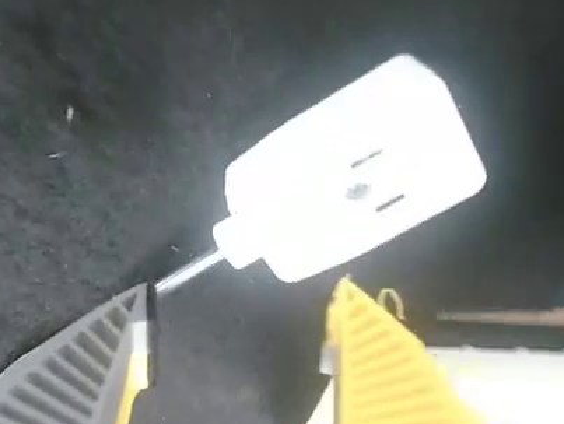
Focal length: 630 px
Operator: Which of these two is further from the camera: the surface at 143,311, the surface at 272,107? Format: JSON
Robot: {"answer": "surface at 272,107"}
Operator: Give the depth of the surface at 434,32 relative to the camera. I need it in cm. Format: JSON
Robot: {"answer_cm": 14.5}
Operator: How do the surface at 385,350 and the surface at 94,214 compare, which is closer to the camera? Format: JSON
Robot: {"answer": "surface at 385,350"}
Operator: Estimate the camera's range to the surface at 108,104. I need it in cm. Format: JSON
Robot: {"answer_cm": 14.4}
